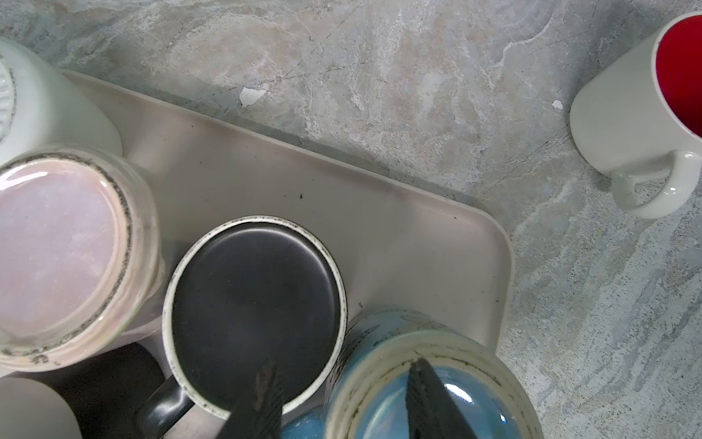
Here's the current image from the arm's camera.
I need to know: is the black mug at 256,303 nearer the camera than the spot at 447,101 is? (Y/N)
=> Y
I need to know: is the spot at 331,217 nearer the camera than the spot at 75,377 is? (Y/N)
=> N
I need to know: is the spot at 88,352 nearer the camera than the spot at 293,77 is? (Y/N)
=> Y
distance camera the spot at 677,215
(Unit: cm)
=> About 29.0 centimetres.
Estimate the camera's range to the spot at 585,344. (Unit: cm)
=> Depth: 26.9 centimetres.
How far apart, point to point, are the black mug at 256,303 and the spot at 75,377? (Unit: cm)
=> About 10.9 centimetres, straight-line.
